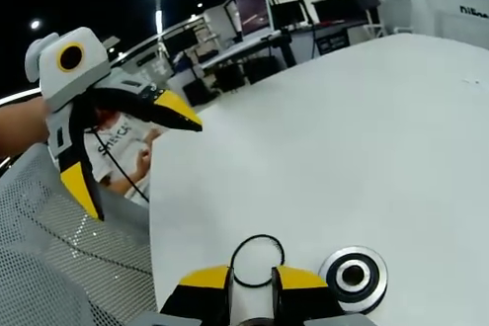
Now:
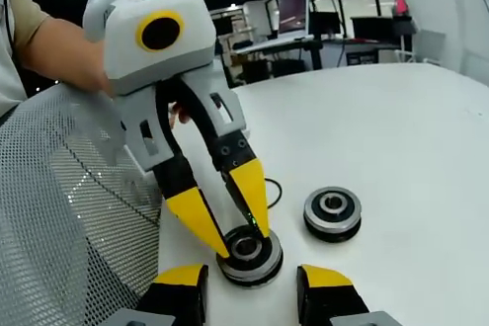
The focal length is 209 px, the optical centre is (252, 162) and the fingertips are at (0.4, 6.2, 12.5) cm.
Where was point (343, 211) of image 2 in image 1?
[366, 286]
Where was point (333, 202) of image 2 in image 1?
[353, 275]
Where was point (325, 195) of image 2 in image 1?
[343, 264]
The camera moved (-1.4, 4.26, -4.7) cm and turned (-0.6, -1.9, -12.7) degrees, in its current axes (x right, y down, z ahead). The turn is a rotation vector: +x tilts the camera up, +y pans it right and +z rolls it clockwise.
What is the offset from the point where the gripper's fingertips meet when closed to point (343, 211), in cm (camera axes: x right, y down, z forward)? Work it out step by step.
Same point in image 1: (366, 286)
Lens distortion: too large to triangulate
Depth by eye ~ 13.1 cm
Right of the camera ~ 6.2 cm
Down from the camera ~ 3.4 cm
From the fingertips = (right, down, depth) - fingertips = (6.2, 3.4, 13.1) - (0.4, 6.2, 12.5) = (5.8, -2.8, 0.6) cm
Between the fingers? no
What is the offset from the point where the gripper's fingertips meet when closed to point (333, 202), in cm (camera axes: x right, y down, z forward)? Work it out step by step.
Same point in image 1: (353, 275)
Lens distortion: too large to triangulate
Depth by eye ~ 14.2 cm
Right of the camera ~ 5.8 cm
Down from the camera ~ 2.9 cm
From the fingertips = (right, down, depth) - fingertips = (5.8, 2.9, 14.2) - (0.4, 6.2, 12.5) = (5.4, -3.3, 1.7) cm
Between the fingers? no
